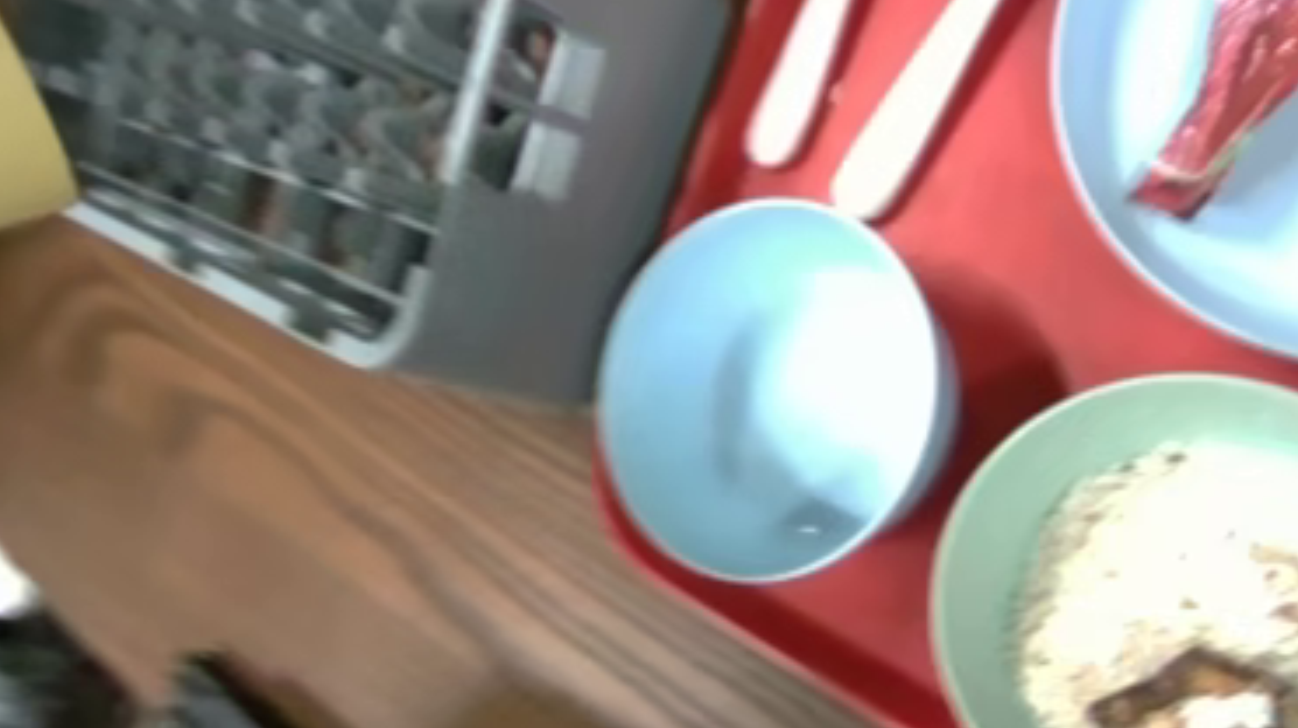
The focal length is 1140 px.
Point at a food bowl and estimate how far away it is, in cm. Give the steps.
Pixel: (774, 369)
Endpoints: (669, 245), (863, 536)
Size in pixels = √((863 − 669)² + (536 − 245)²) = 350 px
True size ≈ 11.4 cm
Distance from the camera = focal length × true size ÷ size in pixels = 1140 × 11.4 ÷ 350 = 37.1 cm
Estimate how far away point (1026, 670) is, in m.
0.32
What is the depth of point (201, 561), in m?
0.63
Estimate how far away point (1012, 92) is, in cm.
35.4
